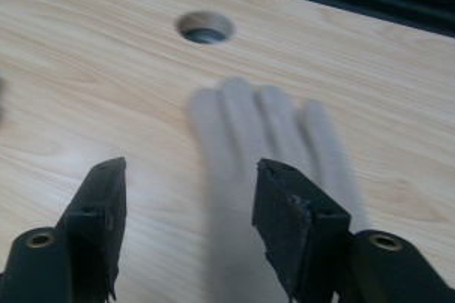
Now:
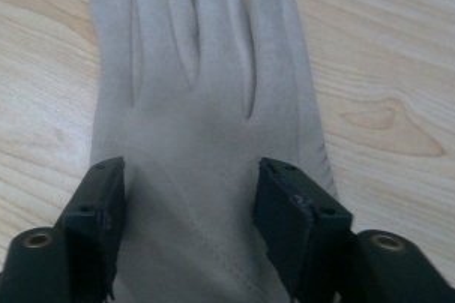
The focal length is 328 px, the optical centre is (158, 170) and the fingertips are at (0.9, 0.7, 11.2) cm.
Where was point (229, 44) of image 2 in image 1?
[293, 145]
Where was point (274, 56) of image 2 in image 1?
[326, 154]
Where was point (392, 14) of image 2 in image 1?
[394, 120]
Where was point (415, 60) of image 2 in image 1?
[414, 154]
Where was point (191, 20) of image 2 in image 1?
[265, 129]
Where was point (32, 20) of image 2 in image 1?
[145, 120]
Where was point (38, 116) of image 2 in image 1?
[161, 189]
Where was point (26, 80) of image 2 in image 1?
[147, 163]
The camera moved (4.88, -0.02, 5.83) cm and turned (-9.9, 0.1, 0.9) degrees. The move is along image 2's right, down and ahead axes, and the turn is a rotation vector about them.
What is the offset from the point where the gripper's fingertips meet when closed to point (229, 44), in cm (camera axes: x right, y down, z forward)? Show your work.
In image 1: (293, 145)
Lens distortion: small
Without the rotation = (293, 145) rotated by (9.9, -0.1, -0.9) degrees = (295, 84)
Shift in x = 295 - 229 = 66 px
Pixels from centre = 295 - 158 = 137 px
Depth = (focal length * move right - pixels from centre * move ahead) / shift = (328 * 4.88 - 137 * 5.83) / 66 = (1600.64 - 798.71) / 66 = 801.93 / 66 = 12.2 cm
Right of the camera = (x - centre x) * depth / focal length = (229 - 158) * 12.2 / 328 = 2.6 cm
Down from the camera = (y - centre y) * depth / focal length = (44 - 170) * 12.2 / 328 = -4.7 cm
From the fingertips = (right, down, depth) - fingertips = (2.6, -4.7, 12.2) - (0.9, 0.7, 11.2) = (1.7, -5.4, 1.0) cm
Between the fingers? no
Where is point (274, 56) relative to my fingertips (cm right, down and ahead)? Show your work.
In image 1: (326, 154)
Lens distortion: small
Without the rotation = (326, 154) rotated by (9.9, -0.1, -0.9) degrees = (329, 93)
Shift in x = 329 - 274 = 55 px
Pixels from centre = 329 - 158 = 171 px
Depth = (focal length * move right - pixels from centre * move ahead) / shift = (328 * 4.88 - 171 * 5.83) / 55 = (1600.64 - 996.93) / 55 = 603.71 / 55 = 11.0 cm
Right of the camera = (x - centre x) * depth / focal length = (274 - 158) * 11.0 / 328 = 3.9 cm
Down from the camera = (y - centre y) * depth / focal length = (56 - 170) * 11.0 / 328 = -3.8 cm
From the fingertips = (right, down, depth) - fingertips = (3.9, -3.8, 11.0) - (0.9, 0.7, 11.2) = (3.0, -4.5, -0.2) cm
Between the fingers? no
